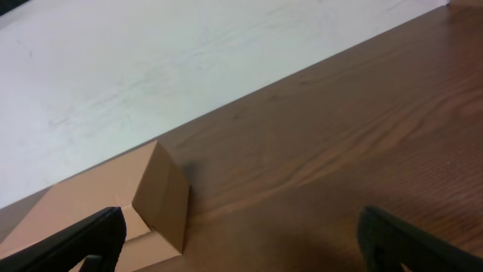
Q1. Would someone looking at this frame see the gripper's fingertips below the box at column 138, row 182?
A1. Yes.

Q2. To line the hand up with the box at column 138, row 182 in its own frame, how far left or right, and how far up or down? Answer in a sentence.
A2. Go 11.9 cm left and 9.8 cm down.

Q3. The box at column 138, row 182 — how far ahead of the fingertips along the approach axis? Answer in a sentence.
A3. That'd be 16.4 cm.

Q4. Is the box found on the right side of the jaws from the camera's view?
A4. no

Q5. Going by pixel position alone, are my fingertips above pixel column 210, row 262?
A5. Yes.

